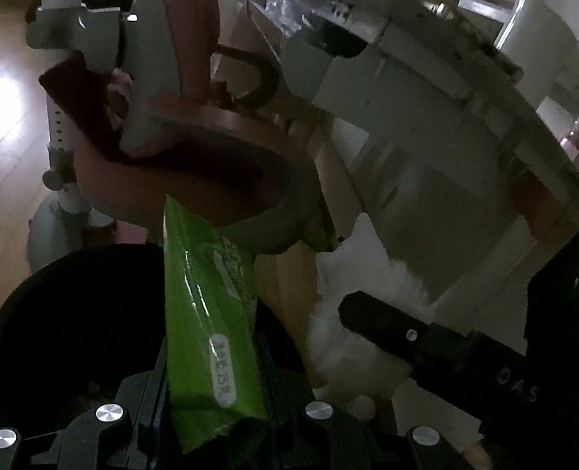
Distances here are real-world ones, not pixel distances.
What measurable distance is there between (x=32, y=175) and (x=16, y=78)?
0.83 meters

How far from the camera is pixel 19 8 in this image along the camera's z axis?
1.89 m

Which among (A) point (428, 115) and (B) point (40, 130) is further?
(B) point (40, 130)

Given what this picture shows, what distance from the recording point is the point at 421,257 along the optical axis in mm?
731

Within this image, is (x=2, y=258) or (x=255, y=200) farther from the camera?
(x=2, y=258)

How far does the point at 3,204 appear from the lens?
2.451 feet

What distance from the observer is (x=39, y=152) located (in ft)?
3.13

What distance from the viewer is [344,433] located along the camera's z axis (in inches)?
2.72

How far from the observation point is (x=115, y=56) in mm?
379

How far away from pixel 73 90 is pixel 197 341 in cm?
45.9

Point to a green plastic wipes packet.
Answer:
[208, 325]

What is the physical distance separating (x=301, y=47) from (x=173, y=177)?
26.7cm

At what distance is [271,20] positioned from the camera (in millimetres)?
388

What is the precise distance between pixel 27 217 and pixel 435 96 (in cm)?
97.3

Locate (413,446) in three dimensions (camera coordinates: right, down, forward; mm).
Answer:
(30, 46, 65)

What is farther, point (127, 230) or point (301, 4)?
point (127, 230)

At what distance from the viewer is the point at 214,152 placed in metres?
0.50

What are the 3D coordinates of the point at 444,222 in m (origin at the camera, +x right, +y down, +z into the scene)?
(0.340, -0.032, 0.714)

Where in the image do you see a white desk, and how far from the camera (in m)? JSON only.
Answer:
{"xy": [451, 67], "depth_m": 0.238}

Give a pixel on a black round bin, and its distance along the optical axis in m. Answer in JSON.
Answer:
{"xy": [22, 335], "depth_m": 0.201}
